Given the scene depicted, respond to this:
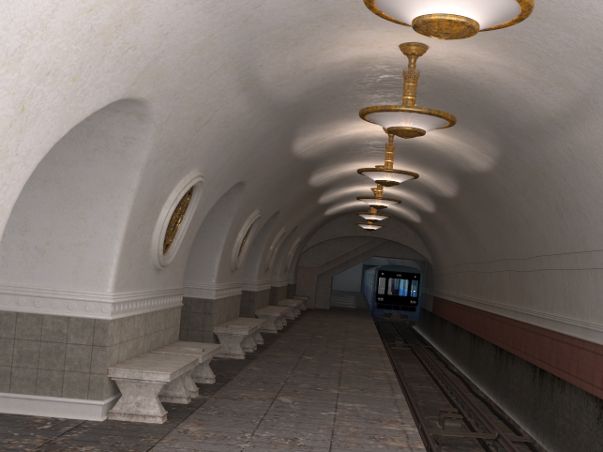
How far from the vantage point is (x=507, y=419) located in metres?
16.1

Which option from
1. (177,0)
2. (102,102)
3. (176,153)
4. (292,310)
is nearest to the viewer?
(177,0)

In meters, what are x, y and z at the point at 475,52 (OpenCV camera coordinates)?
(1.76, -1.76, 8.36)

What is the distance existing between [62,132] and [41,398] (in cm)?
339

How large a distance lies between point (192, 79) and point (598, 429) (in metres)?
7.04

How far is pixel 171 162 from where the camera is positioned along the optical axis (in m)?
8.60

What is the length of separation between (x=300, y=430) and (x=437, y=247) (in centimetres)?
2080

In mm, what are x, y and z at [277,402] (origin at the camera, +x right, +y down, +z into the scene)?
(-289, 2111, 9907)

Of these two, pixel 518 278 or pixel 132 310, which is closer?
pixel 132 310

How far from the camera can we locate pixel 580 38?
269 inches

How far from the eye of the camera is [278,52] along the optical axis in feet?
26.2

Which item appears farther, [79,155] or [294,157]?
[294,157]

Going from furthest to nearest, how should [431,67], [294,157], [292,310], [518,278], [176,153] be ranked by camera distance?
[292,310] > [518,278] > [294,157] > [431,67] > [176,153]

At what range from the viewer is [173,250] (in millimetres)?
10139

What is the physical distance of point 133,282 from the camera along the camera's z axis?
889cm

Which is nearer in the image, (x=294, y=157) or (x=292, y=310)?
(x=294, y=157)

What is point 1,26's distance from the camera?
4.34 m

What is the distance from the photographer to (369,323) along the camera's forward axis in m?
26.9

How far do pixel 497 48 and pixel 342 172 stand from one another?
35.3 feet

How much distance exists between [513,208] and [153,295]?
707cm

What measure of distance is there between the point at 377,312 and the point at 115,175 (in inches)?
1170

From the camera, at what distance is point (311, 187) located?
1913 cm

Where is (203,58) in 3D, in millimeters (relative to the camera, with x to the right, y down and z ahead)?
(-799, -1381, 7012)
